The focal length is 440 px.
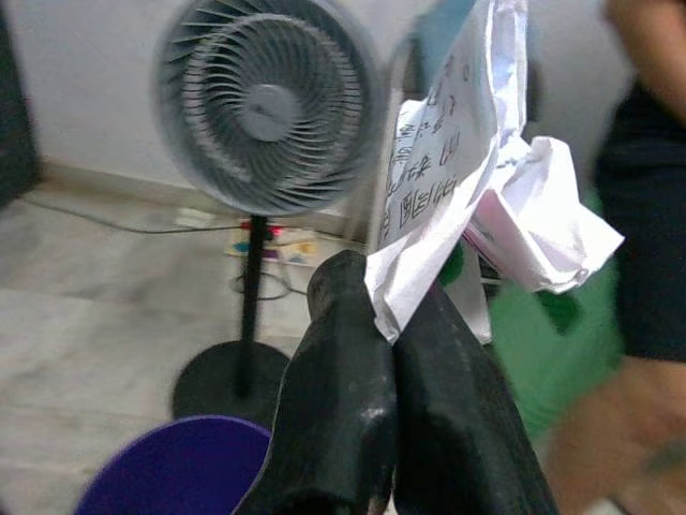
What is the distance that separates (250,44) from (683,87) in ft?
2.036

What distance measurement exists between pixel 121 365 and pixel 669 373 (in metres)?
0.961

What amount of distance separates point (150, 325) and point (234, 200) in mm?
629

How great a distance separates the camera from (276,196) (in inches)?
20.75

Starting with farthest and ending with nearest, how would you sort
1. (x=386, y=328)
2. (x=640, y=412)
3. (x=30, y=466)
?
(x=30, y=466), (x=640, y=412), (x=386, y=328)

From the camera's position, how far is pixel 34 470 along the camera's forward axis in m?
0.771

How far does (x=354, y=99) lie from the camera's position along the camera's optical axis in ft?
1.574

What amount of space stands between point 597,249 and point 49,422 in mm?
1001

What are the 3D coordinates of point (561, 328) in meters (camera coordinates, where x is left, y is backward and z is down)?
(-0.447, -0.883, 0.153)

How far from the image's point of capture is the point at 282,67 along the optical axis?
46.1cm

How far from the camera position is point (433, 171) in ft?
0.285

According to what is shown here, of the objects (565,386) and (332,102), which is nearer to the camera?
(332,102)

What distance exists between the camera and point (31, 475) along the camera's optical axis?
0.765 metres

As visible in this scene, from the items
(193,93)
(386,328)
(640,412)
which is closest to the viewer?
(386,328)

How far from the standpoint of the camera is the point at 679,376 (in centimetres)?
54.0

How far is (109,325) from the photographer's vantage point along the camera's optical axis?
3.248 feet

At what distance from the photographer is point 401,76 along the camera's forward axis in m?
1.072

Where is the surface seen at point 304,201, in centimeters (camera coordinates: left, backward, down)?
(4.6, -52.5, -6.4)

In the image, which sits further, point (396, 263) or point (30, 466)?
point (30, 466)

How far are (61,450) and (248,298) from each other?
451 millimetres

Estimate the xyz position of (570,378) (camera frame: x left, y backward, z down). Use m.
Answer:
(-0.450, -0.851, 0.245)

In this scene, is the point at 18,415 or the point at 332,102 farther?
the point at 18,415

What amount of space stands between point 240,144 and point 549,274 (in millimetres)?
465
